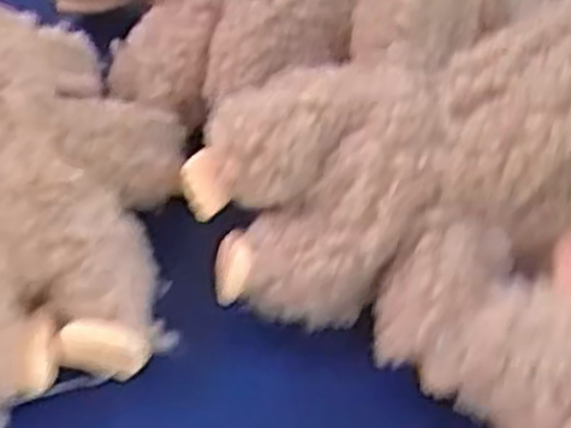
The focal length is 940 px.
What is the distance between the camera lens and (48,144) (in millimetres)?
240

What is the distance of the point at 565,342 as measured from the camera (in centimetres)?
20.2

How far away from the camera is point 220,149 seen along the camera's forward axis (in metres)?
0.24

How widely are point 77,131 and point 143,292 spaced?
0.05 metres

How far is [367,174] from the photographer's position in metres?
0.23

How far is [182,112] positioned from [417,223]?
0.286ft

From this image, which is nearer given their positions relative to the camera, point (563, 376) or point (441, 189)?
point (563, 376)

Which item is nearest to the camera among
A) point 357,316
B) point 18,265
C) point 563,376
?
point 563,376

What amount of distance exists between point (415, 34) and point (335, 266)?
6.2 centimetres

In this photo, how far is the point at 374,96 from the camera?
236mm

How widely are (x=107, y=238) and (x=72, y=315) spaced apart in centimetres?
2.2

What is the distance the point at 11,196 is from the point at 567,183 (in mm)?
137

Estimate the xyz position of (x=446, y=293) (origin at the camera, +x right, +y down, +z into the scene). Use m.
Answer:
(0.038, 0.019, 0.223)

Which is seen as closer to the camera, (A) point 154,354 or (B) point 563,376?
(B) point 563,376

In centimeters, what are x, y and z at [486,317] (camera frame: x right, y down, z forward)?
(4.5, 2.3, 20.8)

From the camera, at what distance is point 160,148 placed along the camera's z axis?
26.6 cm

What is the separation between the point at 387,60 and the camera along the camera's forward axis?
244mm

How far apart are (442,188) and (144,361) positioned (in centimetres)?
8.7

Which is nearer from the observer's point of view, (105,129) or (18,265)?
(18,265)

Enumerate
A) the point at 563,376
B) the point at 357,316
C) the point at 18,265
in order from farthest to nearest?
the point at 357,316
the point at 18,265
the point at 563,376

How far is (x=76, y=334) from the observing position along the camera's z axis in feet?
0.76

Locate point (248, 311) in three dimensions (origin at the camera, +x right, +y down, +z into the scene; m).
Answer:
(-0.010, 0.026, 0.244)

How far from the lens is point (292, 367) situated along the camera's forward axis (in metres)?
0.24
